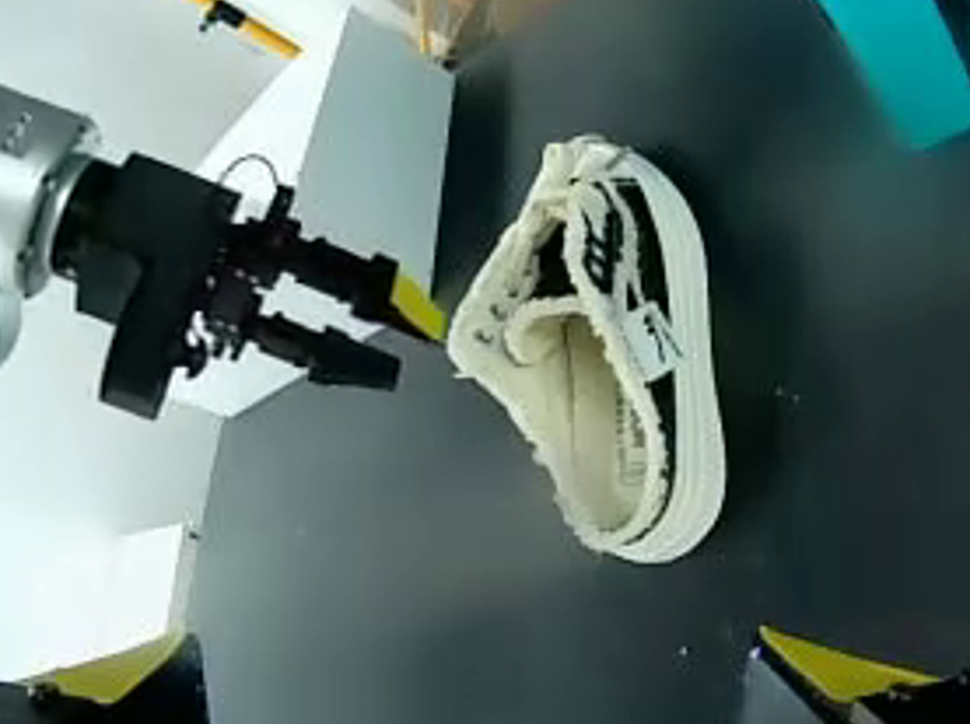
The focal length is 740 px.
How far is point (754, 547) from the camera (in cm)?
32.0
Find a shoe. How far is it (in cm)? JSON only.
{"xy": [572, 362], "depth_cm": 36.2}
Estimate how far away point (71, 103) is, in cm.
162.7
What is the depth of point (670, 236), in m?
0.347
